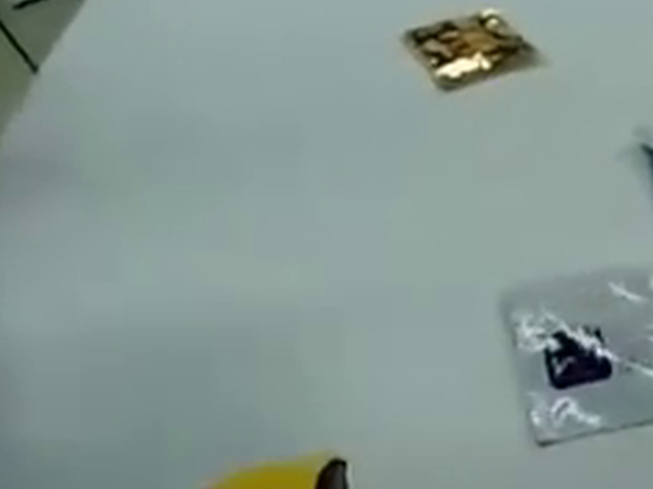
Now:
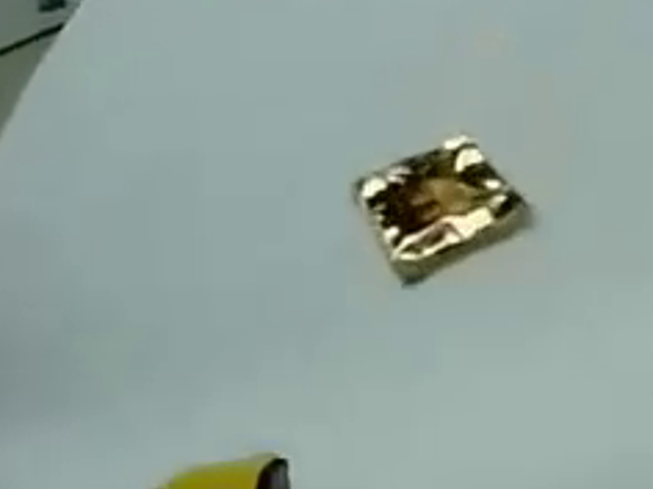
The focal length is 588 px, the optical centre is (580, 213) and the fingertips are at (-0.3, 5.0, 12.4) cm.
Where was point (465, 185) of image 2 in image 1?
[492, 37]
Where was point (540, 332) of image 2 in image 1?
[544, 123]
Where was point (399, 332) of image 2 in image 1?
[437, 117]
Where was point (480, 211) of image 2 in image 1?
[503, 53]
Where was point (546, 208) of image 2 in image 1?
[556, 55]
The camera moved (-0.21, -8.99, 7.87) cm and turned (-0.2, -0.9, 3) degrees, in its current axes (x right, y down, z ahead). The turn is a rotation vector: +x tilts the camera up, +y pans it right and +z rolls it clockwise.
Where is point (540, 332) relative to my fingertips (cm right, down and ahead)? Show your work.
In image 1: (544, 123)
Lens distortion: small
With the camera's turn undone = (544, 123) rotated by (0.2, 0.9, -3) degrees = (549, 123)
Disparity in y = 123 - 332 = -209 px
Pixels from centre = 123 - 213 = -90 px
Depth = (focal length · move down - pixels from centre · move ahead) / disparity = (588 · (-8.99) - (-90) · 7.87) / (-209) = (-5286.12 - (-708.3)) / (-209) = -4577.82 / (-209) = 21.9 cm
Right of the camera = (x - centre x) · depth / focal length = (540 - 580) · 21.9 / 588 = -1.5 cm
Down from the camera = (y - centre y) · depth / focal length = (332 - 213) · 21.9 / 588 = 4.4 cm
Offset = (right, down, depth) - fingertips = (-1.5, 4.4, 21.9) - (-0.3, 5.0, 12.4) = (-1.2, -0.6, 9.5) cm
Between the fingers? no
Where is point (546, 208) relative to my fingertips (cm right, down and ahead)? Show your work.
In image 1: (556, 55)
Lens distortion: small
With the camera's turn undone = (556, 55) rotated by (0.2, 0.9, -3) degrees = (557, 54)
Disparity in y = 54 - 208 = -154 px
Pixels from centre = 54 - 213 = -159 px
Depth = (focal length · move down - pixels from centre · move ahead) / disparity = (588 · (-8.99) - (-159) · 7.87) / (-154) = (-5286.12 - (-1251.33)) / (-154) = -4034.79 / (-154) = 26.2 cm
Right of the camera = (x - centre x) · depth / focal length = (546 - 580) · 26.2 / 588 = -1.5 cm
Down from the camera = (y - centre y) · depth / focal length = (208 - 213) · 26.2 / 588 = -0.2 cm
Offset = (right, down, depth) - fingertips = (-1.5, -0.2, 26.2) - (-0.3, 5.0, 12.4) = (-1.2, -5.2, 13.8) cm
Between the fingers? no
